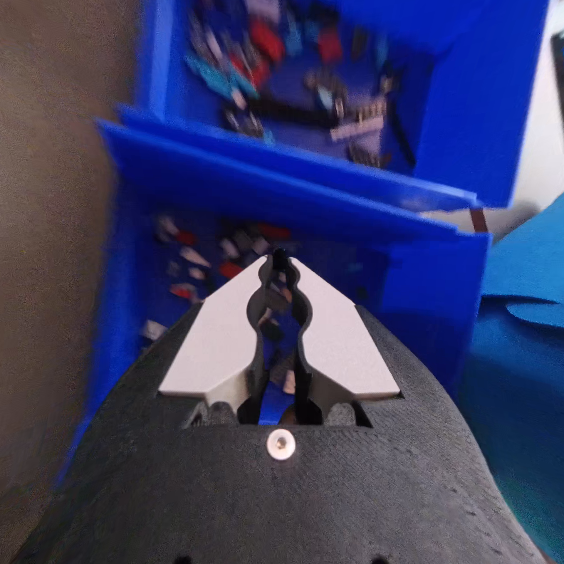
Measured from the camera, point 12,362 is 21.7 cm away.
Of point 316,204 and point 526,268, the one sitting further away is point 526,268.
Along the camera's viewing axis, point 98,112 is 21.1 cm out.
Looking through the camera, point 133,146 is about 13.7 cm away.
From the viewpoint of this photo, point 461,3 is 22.5 cm away.
